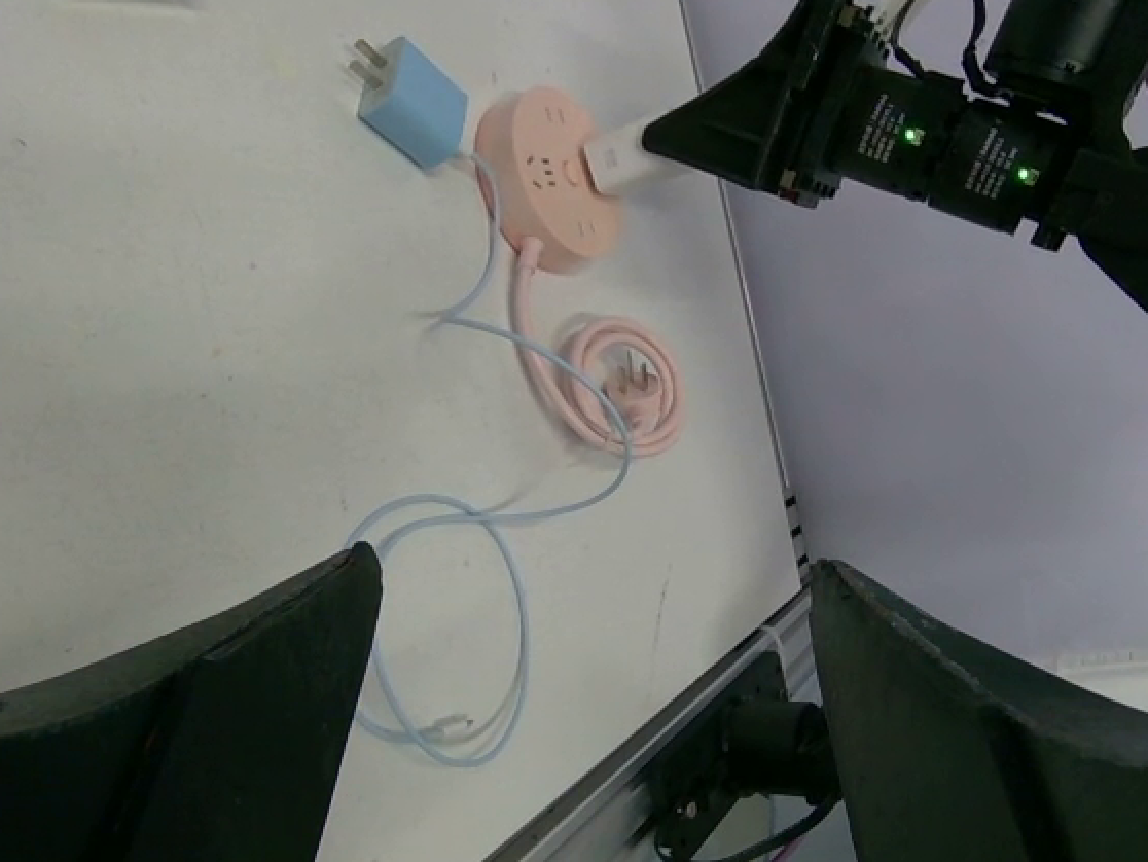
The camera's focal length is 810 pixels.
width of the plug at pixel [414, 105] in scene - 6 cm
